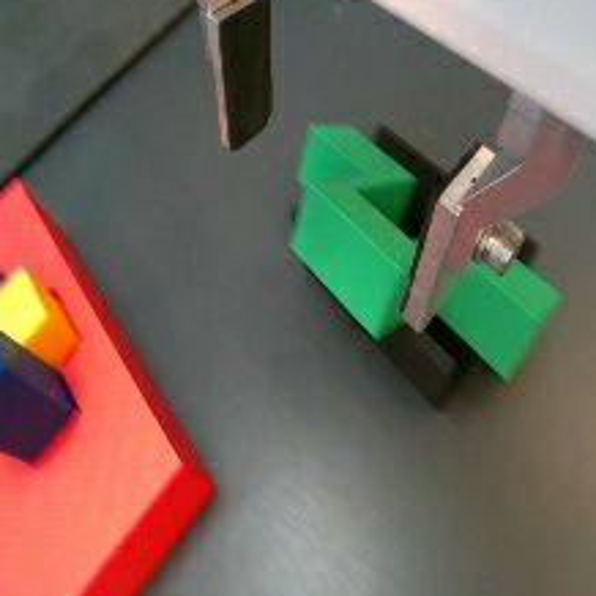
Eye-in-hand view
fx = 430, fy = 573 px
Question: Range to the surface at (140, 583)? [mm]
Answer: 246

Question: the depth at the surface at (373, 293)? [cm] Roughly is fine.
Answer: 20

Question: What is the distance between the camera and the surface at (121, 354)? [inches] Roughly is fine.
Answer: 10

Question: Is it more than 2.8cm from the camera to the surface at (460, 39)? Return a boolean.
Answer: True

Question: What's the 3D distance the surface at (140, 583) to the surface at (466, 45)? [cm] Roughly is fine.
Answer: 26

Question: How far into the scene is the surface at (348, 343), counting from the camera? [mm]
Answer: 284

